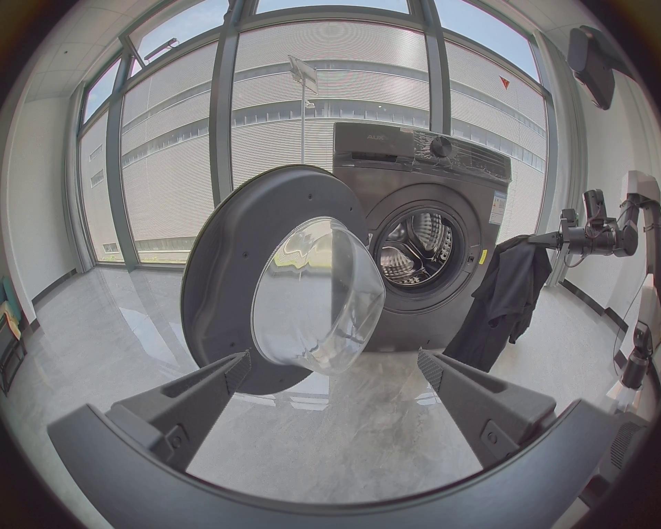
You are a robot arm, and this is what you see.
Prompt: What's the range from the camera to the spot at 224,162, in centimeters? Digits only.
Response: 100.8

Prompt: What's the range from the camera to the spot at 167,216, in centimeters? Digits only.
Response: 119.6

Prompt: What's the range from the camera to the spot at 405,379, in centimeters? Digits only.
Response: 59.8

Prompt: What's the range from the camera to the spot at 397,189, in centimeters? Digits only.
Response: 45.0

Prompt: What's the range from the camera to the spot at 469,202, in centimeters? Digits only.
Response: 44.4

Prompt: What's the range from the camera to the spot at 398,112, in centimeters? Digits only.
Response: 91.8

